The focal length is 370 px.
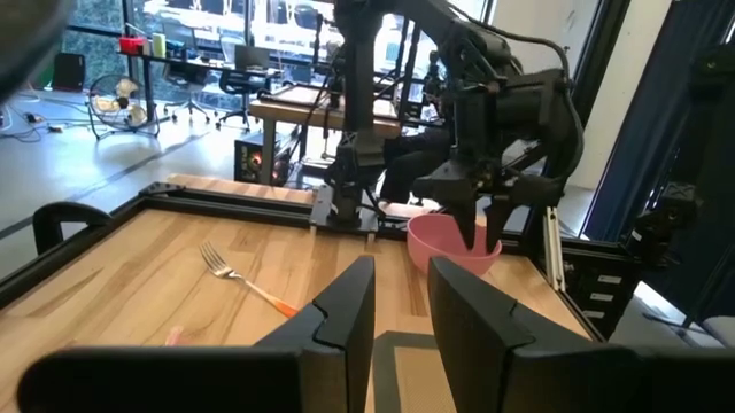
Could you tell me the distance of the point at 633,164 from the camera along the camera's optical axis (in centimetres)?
266.6

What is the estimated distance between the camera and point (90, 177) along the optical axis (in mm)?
2823

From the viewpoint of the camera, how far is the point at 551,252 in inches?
25.95

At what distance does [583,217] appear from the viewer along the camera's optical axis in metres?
3.433

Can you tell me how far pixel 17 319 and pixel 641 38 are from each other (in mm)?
4081

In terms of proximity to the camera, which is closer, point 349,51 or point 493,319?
point 493,319

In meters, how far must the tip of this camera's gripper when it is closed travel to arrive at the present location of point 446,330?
0.025

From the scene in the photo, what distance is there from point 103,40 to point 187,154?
172.3 cm

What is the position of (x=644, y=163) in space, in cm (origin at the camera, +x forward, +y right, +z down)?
(258.3, 192.8, -32.7)

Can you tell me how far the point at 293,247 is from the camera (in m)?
0.638

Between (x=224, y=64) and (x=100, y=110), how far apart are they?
1393 millimetres

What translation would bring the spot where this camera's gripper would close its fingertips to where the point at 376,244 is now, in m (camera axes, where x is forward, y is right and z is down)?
(0.576, 0.001, 0.045)

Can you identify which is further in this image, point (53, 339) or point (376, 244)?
point (376, 244)

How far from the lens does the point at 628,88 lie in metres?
3.279

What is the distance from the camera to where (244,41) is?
155.92 inches

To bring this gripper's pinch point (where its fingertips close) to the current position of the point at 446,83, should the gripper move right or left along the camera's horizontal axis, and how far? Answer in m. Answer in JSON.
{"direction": "right", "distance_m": 0.083}

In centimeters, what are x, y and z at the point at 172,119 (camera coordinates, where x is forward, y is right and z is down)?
(430.5, -229.8, -105.2)

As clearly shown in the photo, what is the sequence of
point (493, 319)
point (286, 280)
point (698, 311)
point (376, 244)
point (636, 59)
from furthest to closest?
point (636, 59) > point (698, 311) > point (376, 244) > point (286, 280) > point (493, 319)

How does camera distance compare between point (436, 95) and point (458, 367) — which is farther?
point (436, 95)

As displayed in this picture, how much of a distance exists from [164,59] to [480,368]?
4.575m

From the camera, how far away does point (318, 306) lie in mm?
73

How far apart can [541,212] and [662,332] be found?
197.7 cm

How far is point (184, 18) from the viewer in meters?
3.895

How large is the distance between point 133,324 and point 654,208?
880mm

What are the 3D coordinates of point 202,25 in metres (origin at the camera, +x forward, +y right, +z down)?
(3.909, -1.775, -1.956)

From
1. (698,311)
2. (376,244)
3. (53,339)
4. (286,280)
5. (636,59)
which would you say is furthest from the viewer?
(636,59)

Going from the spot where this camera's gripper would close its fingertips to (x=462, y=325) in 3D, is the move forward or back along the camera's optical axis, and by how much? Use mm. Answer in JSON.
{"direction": "back", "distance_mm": 32}
